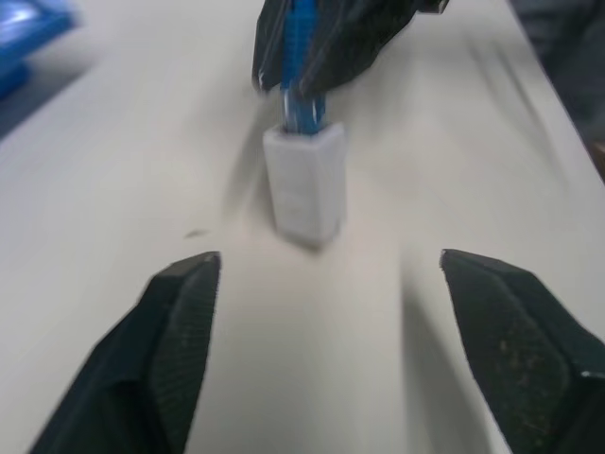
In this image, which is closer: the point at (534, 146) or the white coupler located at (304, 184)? white coupler located at (304, 184)
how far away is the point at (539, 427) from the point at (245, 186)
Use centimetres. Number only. 11.9
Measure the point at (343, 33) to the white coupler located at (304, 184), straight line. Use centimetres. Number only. 4.2
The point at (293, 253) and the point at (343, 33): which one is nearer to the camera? point at (343, 33)
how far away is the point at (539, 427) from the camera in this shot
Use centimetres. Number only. 6.3
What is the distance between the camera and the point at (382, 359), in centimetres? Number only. 10.4
